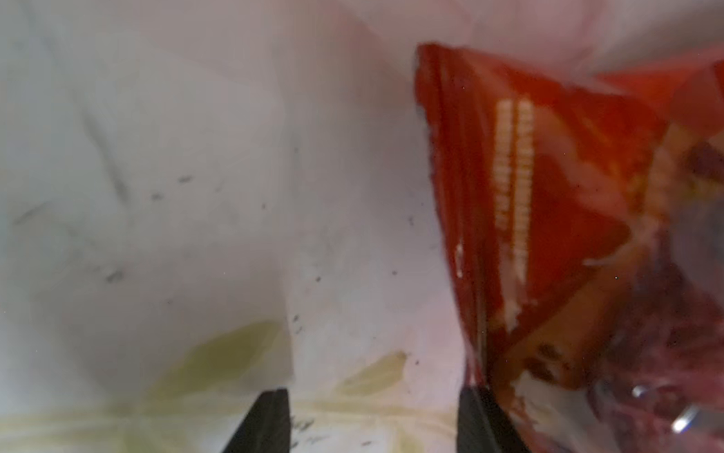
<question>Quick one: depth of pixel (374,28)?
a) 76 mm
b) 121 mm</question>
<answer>a)</answer>
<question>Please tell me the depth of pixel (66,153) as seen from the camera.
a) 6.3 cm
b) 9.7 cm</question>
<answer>a)</answer>
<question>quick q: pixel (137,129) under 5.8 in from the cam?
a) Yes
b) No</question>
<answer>a)</answer>
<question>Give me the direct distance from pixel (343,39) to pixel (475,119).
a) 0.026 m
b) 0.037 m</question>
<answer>a)</answer>
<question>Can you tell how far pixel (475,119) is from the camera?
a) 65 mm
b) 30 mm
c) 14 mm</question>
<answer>a)</answer>
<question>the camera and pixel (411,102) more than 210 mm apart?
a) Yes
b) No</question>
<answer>b)</answer>
